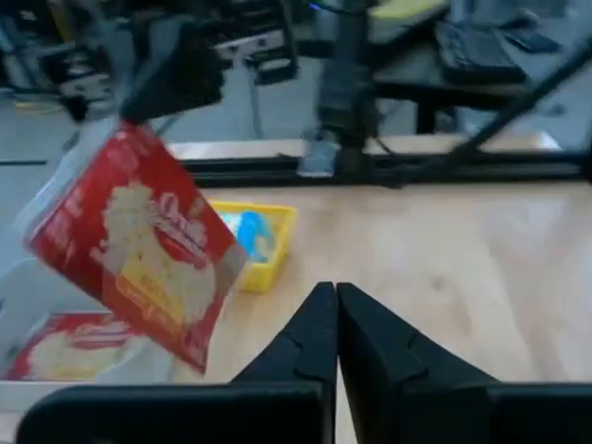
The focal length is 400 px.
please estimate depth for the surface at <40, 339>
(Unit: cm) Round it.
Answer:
41 centimetres
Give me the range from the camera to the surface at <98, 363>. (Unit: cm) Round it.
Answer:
37 centimetres
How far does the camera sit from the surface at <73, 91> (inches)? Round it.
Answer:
11 inches
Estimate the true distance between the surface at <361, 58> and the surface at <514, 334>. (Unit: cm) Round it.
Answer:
41 centimetres
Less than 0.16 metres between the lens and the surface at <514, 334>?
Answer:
no
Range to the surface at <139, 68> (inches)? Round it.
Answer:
9 inches
